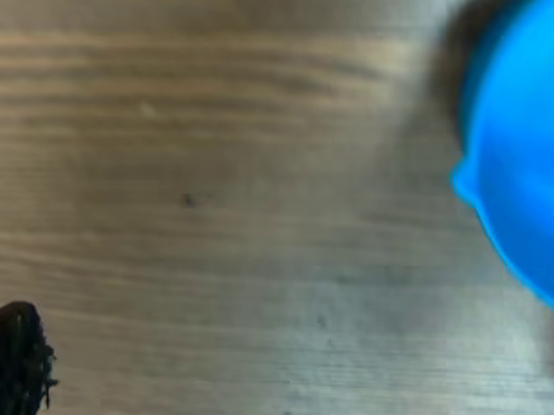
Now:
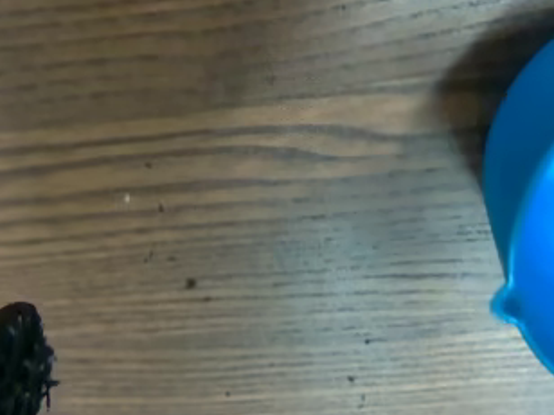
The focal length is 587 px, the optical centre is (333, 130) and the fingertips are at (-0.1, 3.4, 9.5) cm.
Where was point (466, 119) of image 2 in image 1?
[451, 67]
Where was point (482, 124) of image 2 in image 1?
[463, 74]
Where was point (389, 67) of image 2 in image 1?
[389, 9]
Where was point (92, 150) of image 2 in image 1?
[124, 57]
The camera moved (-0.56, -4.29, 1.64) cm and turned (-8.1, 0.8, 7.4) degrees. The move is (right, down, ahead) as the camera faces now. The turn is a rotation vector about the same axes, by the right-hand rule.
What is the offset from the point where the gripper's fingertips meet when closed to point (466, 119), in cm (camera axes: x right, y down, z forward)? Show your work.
In image 1: (451, 67)
Lens distortion: small
Corrected for the turn = (451, 67) rotated by (8.1, -0.8, -7.4) degrees = (431, -33)
Disparity in y = -33 - 119 = -152 px
Pixels from centre = -33 - 130 = -163 px
Depth = (focal length × move down - pixels from centre × move ahead) / disparity = (587 × (-4.29) - (-163) × 1.64) / (-152) = (-2518.23 - (-267.32)) / (-152) = -2250.91 / (-152) = 14.8 cm
Right of the camera = (x - centre x) × depth / focal length = (466 - 333) × 14.8 / 587 = 3.4 cm
Down from the camera = (y - centre y) × depth / focal length = (119 - 130) × 14.8 / 587 = -0.3 cm
Offset = (right, down, depth) - fingertips = (3.4, -0.3, 14.8) - (-0.1, 3.4, 9.5) = (3.5, -3.7, 5.3) cm
Is that point where the fingertips would close? no
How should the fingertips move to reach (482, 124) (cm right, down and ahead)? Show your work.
In image 1: (463, 74)
Lens distortion: small
Corrected for the turn = (463, 74) rotated by (8.1, -0.8, -7.4) degrees = (444, -27)
Disparity in y = -27 - 124 = -151 px
Pixels from centre = -27 - 130 = -157 px
Depth = (focal length × move down - pixels from centre × move ahead) / disparity = (587 × (-4.29) - (-157) × 1.64) / (-151) = (-2518.23 - (-257.48)) / (-151) = -2260.75 / (-151) = 15.0 cm
Right of the camera = (x - centre x) × depth / focal length = (482 - 333) × 15.0 / 587 = 3.8 cm
Down from the camera = (y - centre y) × depth / focal length = (124 - 130) × 15.0 / 587 = -0.2 cm
Offset = (right, down, depth) - fingertips = (3.8, -0.2, 15.0) - (-0.1, 3.4, 9.5) = (3.9, -3.6, 5.5) cm
Is that point where the fingertips would close? no
